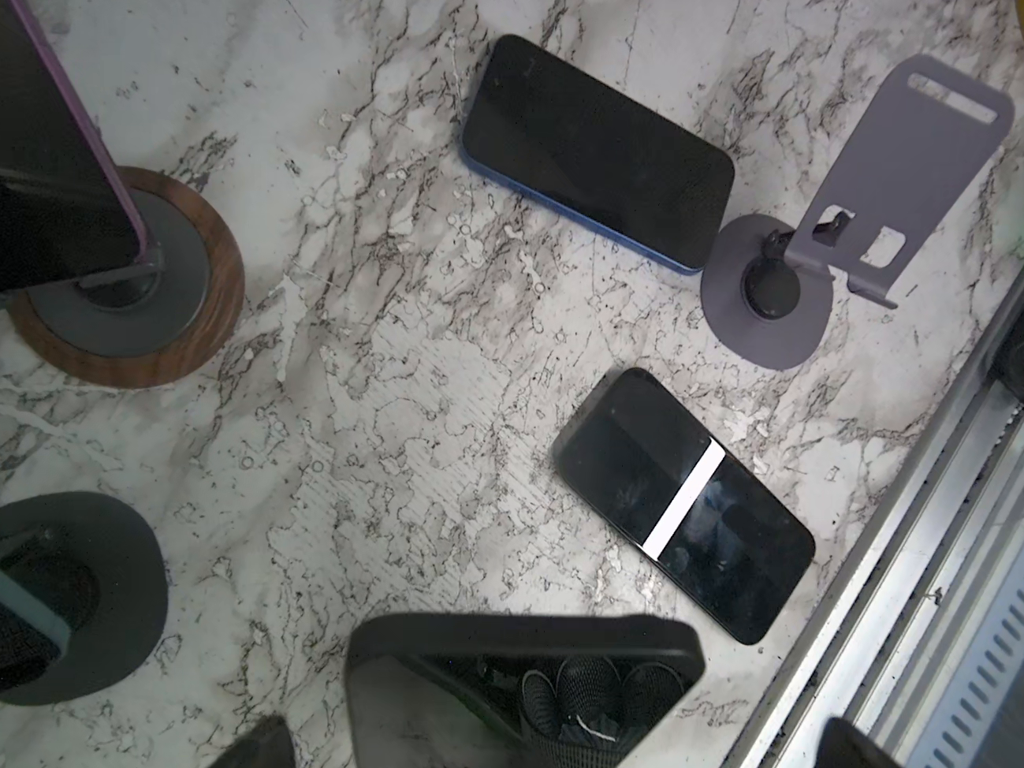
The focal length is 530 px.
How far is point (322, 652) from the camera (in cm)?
24.6
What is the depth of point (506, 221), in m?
0.277
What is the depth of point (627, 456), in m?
0.274
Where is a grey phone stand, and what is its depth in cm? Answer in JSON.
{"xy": [936, 120], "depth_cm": 20.9}
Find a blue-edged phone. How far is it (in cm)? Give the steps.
Pixel: (557, 136)
Endpoints: (476, 93), (722, 216)
Size in pixels = √((722 - 476)² + (216 - 93)²) = 275 px
True size ≈ 14.5 cm
Depth = focal length · true size / size in pixels = 530 · 14.5 / 275 = 27.9 cm
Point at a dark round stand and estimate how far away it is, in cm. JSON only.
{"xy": [68, 543], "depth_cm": 22.5}
